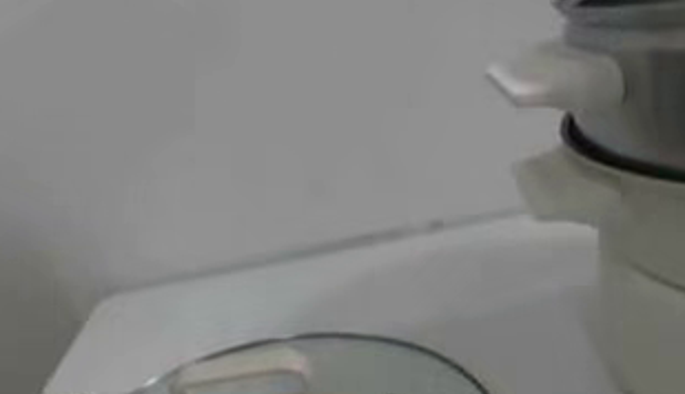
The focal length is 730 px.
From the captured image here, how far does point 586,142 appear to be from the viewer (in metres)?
0.399

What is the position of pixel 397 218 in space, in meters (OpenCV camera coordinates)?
(0.050, 0.021, 0.728)

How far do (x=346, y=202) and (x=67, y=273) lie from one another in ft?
0.996

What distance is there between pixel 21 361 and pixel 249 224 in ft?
1.030

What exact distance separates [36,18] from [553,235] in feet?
1.668

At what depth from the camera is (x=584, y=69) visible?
350 millimetres

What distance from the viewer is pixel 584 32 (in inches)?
14.29

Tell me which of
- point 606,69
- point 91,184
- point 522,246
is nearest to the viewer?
point 606,69

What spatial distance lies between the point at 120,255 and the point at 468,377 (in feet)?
1.318

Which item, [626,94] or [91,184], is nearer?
[626,94]

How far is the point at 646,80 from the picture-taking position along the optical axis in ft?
1.091

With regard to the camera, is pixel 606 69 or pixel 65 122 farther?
pixel 65 122

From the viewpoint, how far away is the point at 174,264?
29.01 inches

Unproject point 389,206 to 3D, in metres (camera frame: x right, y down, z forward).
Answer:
(0.041, 0.010, 0.725)

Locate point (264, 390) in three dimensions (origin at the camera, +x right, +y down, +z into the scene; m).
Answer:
(-0.046, 0.114, 0.423)

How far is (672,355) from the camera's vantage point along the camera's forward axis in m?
0.374

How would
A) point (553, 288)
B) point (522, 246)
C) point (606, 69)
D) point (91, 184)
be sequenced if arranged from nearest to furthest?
point (606, 69)
point (553, 288)
point (522, 246)
point (91, 184)

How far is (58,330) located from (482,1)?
53.8 centimetres

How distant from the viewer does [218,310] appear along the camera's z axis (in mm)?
648

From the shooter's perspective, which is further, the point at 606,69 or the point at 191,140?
the point at 191,140

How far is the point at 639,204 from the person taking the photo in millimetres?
357

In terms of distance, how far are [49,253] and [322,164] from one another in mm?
302

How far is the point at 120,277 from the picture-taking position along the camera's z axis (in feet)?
2.427
